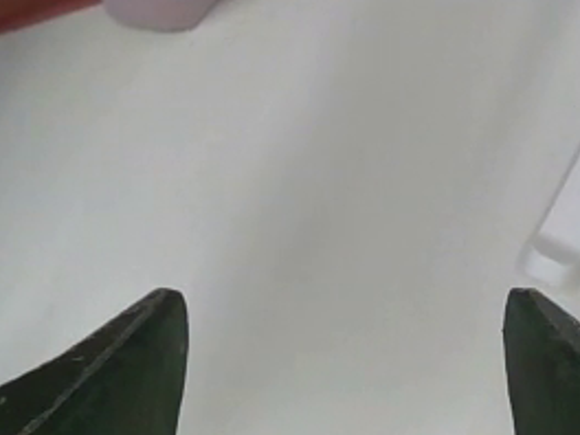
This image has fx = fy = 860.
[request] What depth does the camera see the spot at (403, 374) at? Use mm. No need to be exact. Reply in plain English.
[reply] Its depth is about 486 millimeters.
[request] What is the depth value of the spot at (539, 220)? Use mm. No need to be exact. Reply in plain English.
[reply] Roughly 491 millimeters from the viewpoint.
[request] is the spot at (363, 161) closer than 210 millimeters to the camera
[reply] no
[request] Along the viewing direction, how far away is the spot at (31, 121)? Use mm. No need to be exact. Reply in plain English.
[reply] It's roughly 623 millimeters from the lens.
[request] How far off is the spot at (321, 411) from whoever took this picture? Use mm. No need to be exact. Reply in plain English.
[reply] 493 millimeters, roughly.
